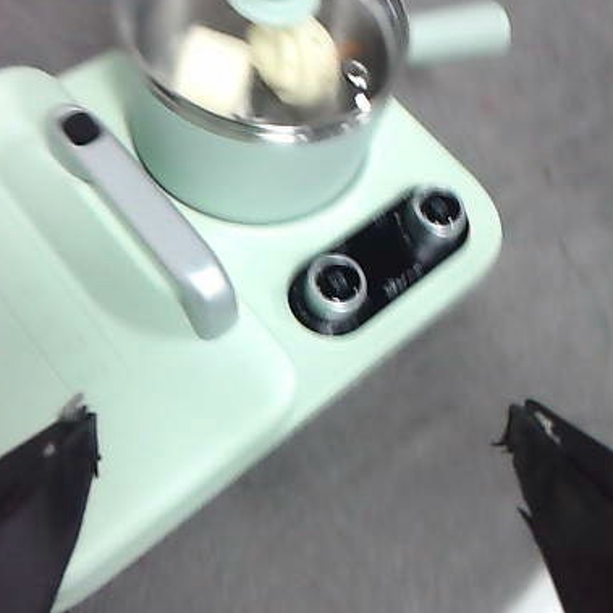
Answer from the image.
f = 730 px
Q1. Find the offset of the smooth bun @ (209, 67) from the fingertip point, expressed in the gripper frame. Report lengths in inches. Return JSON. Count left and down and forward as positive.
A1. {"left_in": 2.1, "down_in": -1.0, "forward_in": 11.8}

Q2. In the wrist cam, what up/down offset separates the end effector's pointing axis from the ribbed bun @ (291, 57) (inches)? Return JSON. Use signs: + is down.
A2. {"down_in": -1.2}

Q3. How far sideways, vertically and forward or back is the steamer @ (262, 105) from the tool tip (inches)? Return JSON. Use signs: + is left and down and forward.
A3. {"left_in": 1.0, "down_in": -0.1, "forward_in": 12.2}

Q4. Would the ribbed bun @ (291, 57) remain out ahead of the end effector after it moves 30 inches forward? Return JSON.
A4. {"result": false}

